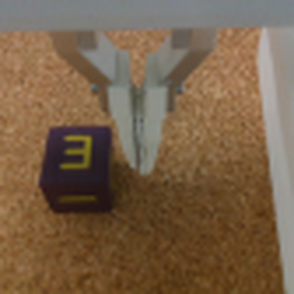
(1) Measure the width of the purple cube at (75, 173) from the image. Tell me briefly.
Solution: Around 3.1cm across.
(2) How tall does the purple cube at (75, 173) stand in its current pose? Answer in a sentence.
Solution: It stands 3.4cm high.
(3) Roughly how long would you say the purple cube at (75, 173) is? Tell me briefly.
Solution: 4.5cm end to end.
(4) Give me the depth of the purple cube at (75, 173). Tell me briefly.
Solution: Somewhere near 18.3cm.
